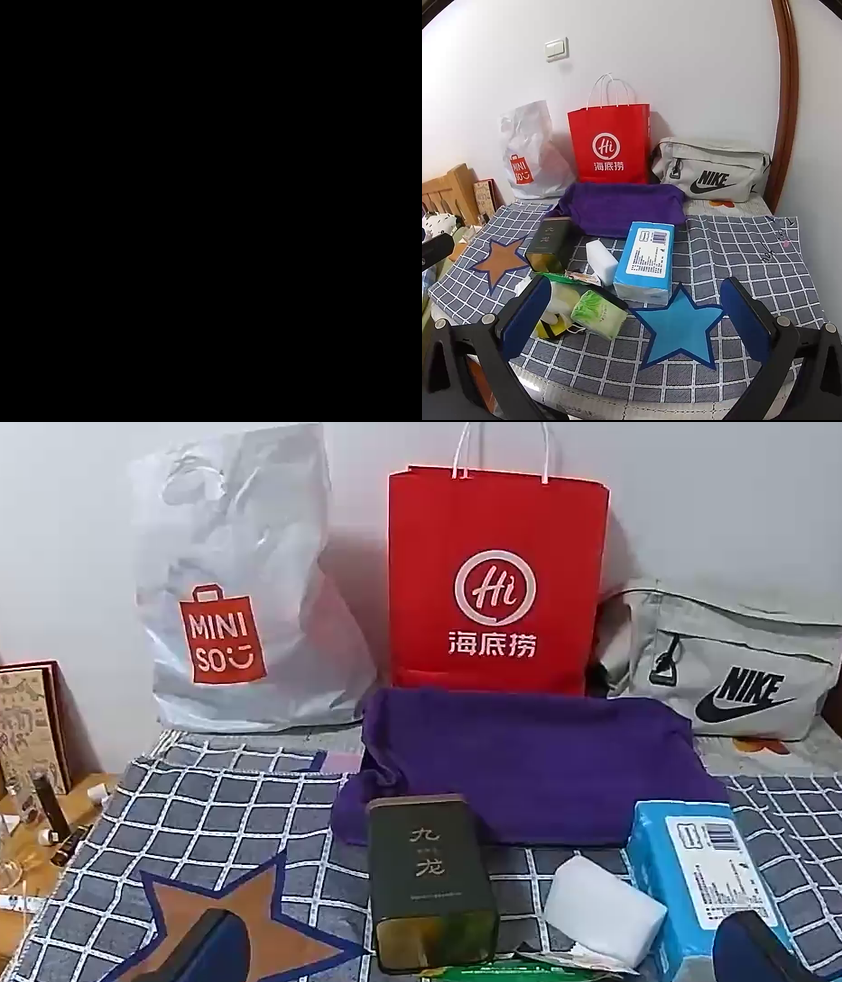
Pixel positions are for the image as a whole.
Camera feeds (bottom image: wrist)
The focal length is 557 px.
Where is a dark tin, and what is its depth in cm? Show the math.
Pixel: (433, 883)
Opposite edges: (369, 890), (489, 879)
Size in pixels = √((489 − 369)² + (890 − 879)²) = 121 px
Actual size ≈ 7.8 cm
Depth = focal length × actual size / size in pixels = 557 × 7.8 / 121 = 35.9 cm
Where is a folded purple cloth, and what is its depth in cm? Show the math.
Pixel: (527, 761)
Opposite edges: (360, 765), (708, 771)
Size in pixels = √((708 − 360)² + (771 − 765)²) = 348 px
Actual size ≈ 34.7 cm
Depth = focal length × actual size / size in pixels = 557 × 34.7 / 348 = 55.5 cm
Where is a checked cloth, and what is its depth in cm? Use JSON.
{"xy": [835, 852], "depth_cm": 48.5}
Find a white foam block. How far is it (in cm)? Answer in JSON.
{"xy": [603, 911], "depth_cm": 36.2}
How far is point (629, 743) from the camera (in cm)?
60.7
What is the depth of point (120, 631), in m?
0.665
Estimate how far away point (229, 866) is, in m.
0.423
